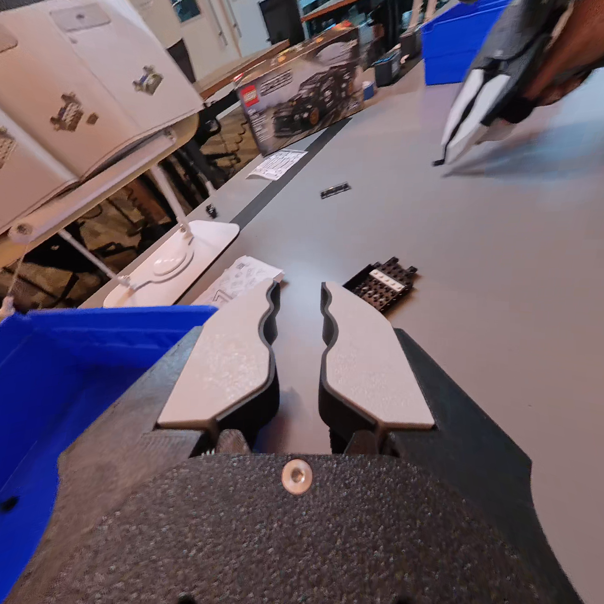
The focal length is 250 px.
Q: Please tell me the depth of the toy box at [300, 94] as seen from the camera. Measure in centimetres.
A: approximately 53.7 cm
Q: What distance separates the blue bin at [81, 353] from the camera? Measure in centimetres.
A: approximately 31.0 cm
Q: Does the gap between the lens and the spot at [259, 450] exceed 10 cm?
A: yes
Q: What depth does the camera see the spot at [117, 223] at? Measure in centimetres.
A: approximately 279.4 cm
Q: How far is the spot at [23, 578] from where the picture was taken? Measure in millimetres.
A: approximately 40 mm
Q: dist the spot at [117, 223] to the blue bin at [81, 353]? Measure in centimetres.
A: approximately 318.7 cm
